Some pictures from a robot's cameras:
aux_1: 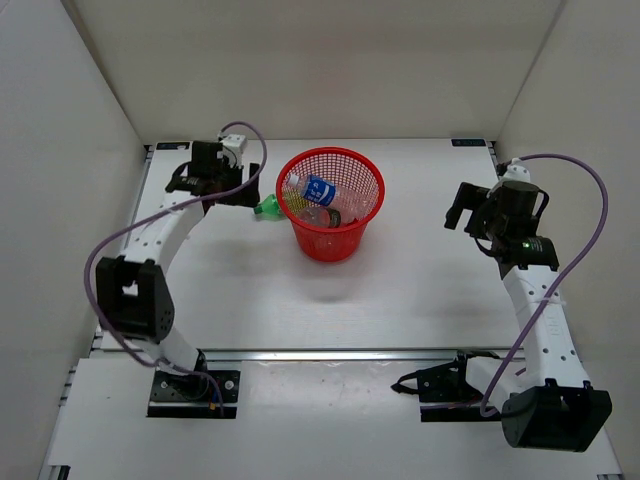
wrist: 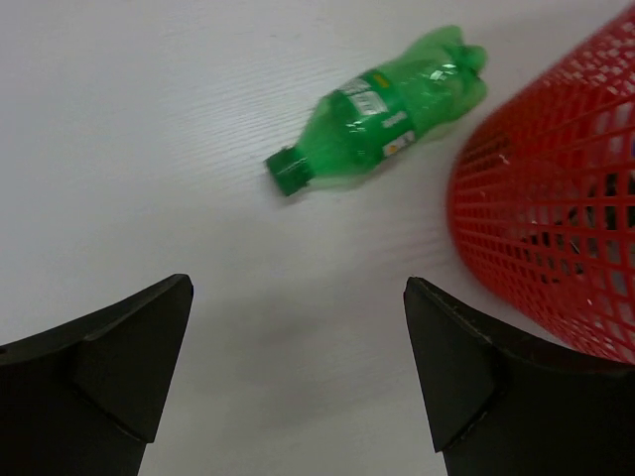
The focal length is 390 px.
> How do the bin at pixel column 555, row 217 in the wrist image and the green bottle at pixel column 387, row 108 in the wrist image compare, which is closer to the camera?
Between the bin at pixel column 555, row 217 in the wrist image and the green bottle at pixel column 387, row 108 in the wrist image, the one closer to the camera is the bin.
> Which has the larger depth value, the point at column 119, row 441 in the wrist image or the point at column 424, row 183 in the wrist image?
Depth comparison of the point at column 119, row 441 in the wrist image and the point at column 424, row 183 in the wrist image: the farther is the point at column 424, row 183 in the wrist image.
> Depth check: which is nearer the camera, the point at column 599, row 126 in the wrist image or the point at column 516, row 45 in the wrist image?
From the camera's viewpoint, the closer of the point at column 599, row 126 in the wrist image and the point at column 516, row 45 in the wrist image is the point at column 599, row 126 in the wrist image.
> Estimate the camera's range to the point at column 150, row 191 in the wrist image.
The camera is separated from the point at column 150, row 191 in the wrist image by 28.9 cm.
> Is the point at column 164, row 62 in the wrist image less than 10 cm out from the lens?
nope
